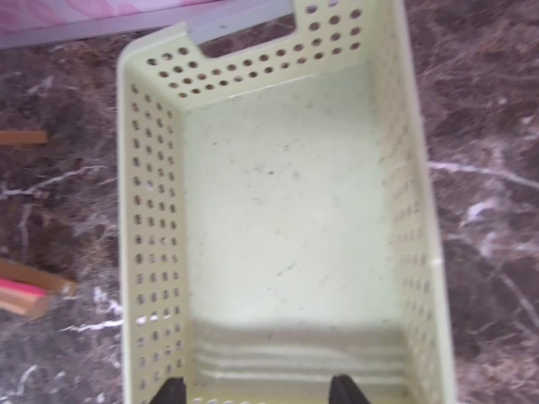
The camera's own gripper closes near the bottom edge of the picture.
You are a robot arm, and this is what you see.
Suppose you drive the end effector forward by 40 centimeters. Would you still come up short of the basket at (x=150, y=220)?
nope
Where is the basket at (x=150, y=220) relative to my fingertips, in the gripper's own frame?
You'd move 9.1 centimeters to the left, 2.1 centimeters down and 16.8 centimeters forward.
